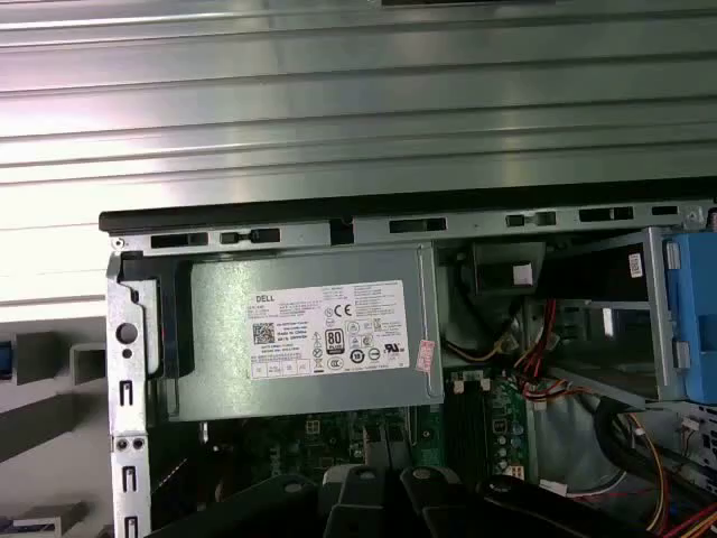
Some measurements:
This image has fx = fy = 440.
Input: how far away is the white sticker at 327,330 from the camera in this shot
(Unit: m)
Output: 0.215 metres
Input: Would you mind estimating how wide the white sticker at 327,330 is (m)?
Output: 0.042 metres
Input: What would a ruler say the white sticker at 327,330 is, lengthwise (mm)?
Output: 77 millimetres
